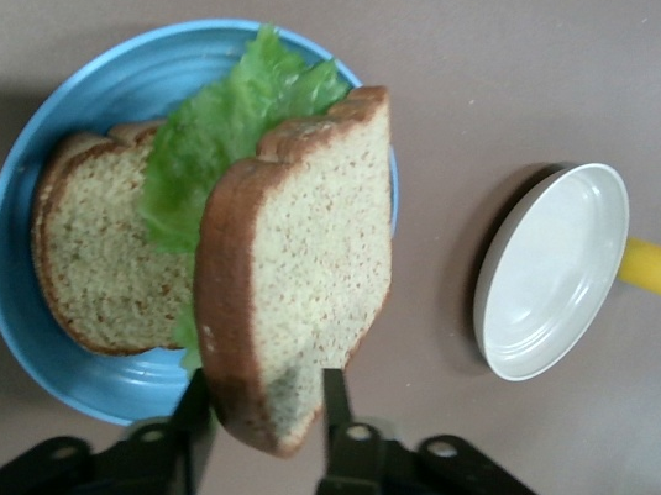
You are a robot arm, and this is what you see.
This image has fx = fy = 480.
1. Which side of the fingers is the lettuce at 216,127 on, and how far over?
Left: 24 millimeters
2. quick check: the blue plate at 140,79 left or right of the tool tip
Left
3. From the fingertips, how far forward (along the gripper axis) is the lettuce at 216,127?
42 millimeters
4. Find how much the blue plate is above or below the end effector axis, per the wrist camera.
Up: 113 millimeters
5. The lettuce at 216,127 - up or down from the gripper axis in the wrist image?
Up
